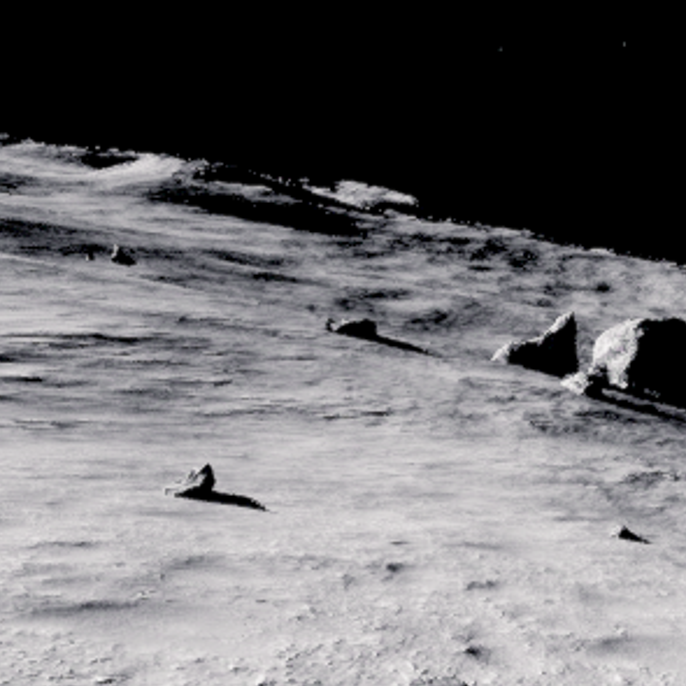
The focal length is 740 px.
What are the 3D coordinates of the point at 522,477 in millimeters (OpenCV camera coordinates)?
(4478, 3357, 17779)

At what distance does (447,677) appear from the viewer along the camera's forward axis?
4.68 m

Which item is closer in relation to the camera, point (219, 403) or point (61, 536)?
point (61, 536)

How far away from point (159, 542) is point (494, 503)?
7.87m

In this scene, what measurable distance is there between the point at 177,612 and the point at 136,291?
49.0 m

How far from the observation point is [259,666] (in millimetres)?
4950

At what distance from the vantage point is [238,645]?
5.34 metres

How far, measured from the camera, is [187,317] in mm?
43054

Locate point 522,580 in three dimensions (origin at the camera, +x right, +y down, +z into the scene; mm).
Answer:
(2087, 2736, 8289)

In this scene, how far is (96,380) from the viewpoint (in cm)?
2471

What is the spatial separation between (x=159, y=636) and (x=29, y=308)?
35412 mm

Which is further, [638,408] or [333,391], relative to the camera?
[638,408]

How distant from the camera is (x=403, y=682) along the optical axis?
4869 millimetres

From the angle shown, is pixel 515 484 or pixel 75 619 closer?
pixel 75 619

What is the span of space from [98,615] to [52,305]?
1433 inches

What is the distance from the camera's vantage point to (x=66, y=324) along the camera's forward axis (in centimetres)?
3491

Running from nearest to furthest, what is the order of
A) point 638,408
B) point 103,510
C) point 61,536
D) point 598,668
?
point 598,668 → point 61,536 → point 103,510 → point 638,408

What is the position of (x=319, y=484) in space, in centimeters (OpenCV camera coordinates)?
(-30, 271, 1443)

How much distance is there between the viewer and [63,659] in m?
4.78

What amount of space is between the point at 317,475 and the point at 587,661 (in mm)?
10145

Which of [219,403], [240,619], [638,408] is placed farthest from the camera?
[638,408]

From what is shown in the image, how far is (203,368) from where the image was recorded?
29321 millimetres

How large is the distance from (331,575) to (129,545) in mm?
2016
